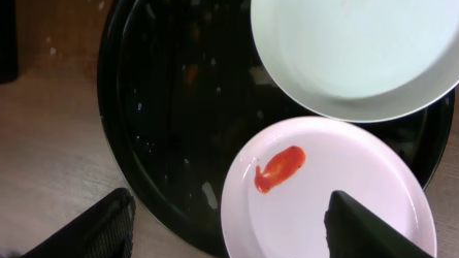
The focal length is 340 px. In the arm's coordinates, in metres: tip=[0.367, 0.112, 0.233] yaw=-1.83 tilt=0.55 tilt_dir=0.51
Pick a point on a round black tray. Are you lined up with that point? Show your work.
Round black tray: pixel (159, 85)
Spot straight below the gripper: (327, 114)
Error right in the image ≈ -0.191 m
Error up in the image ≈ 0.021 m
Image right, in the arm's axes = (cos(yaw), sin(yaw)) = (cos(-1.83), sin(-1.83)) = (-0.256, -0.967)
Image up, in the arm's axes = (-sin(yaw), cos(yaw)) = (0.967, -0.256)
Move = error right × image right + error up × image up = -0.191 × (-0.256, -0.967) + 0.021 × (0.967, -0.256) = (0.069, 0.179) m
Target = tip + move = (0.367, 0.112) + (0.069, 0.179) = (0.436, 0.291) m
Distance to move = √(0.069² + 0.179²) = 0.192 m
Lined up (within 0.02 m)? 0.192 ≥ 0.02, so no
